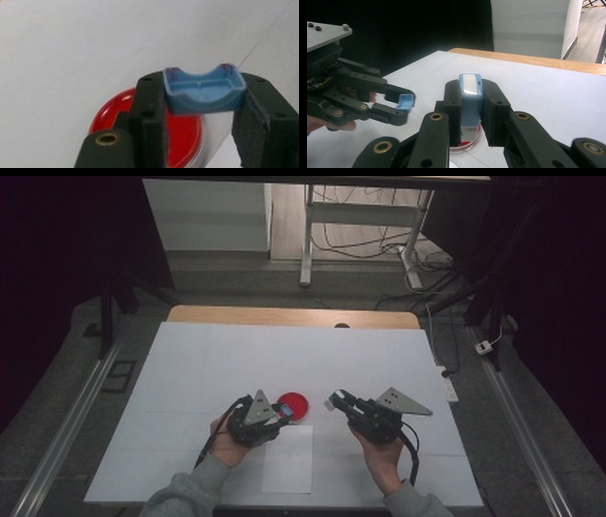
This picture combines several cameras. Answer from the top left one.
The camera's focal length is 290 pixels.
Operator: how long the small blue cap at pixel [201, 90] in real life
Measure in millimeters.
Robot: 23mm
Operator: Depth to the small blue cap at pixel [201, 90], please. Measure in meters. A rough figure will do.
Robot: 0.09m
